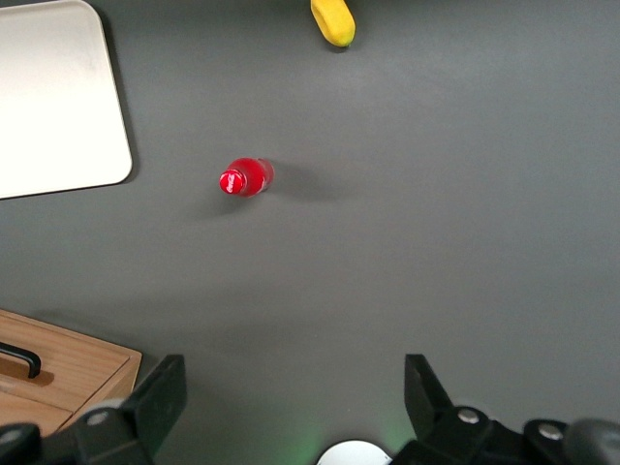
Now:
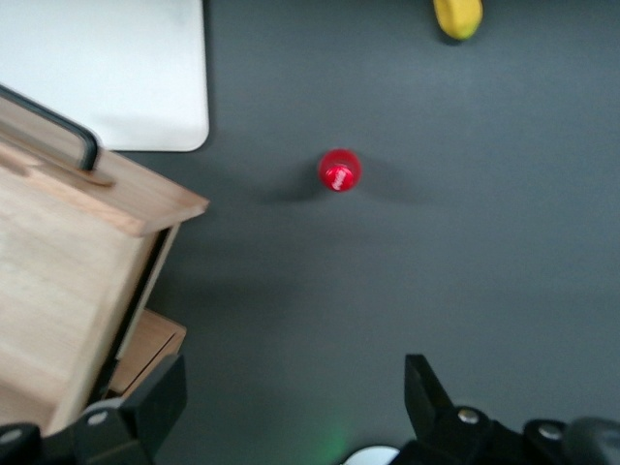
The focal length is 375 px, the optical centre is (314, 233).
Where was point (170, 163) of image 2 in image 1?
[103, 195]
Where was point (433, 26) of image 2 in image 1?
[319, 38]
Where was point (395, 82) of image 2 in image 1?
[294, 93]
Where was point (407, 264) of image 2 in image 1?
[338, 258]
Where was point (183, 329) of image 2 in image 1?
[138, 353]
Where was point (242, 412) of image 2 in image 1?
[209, 426]
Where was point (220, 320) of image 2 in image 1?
[173, 338]
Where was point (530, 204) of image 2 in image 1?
[440, 185]
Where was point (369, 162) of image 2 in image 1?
[284, 168]
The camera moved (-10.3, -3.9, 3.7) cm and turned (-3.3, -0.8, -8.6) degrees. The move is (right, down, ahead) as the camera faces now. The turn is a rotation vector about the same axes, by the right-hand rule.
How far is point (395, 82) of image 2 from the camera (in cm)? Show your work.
Match in image 1: (294, 93)
Lens distortion: small
Without the rotation = (294, 93) rotated by (3.3, 0.8, 8.6) degrees = (322, 67)
Shift in x = 322 - 395 = -73 px
Pixels from centre = 322 - 314 = 8 px
Depth = (focal length × move right - pixels from centre × move ahead) / shift = (375 × (-10.3) - 8 × 3.7) / (-73) = (-3862.5 - 29.6) / (-73) = -3892.1 / (-73) = 53.3 cm
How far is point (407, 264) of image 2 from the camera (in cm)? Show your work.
Match in image 1: (338, 258)
Lens distortion: small
Without the rotation = (338, 258) rotated by (3.3, 0.8, 8.6) degrees = (341, 240)
Shift in x = 341 - 407 = -66 px
Pixels from centre = 341 - 314 = 27 px
Depth = (focal length × move right - pixels from centre × move ahead) / shift = (375 × (-10.3) - 27 × 3.7) / (-66) = (-3862.5 - 99.9) / (-66) = -3962.4 / (-66) = 60.0 cm
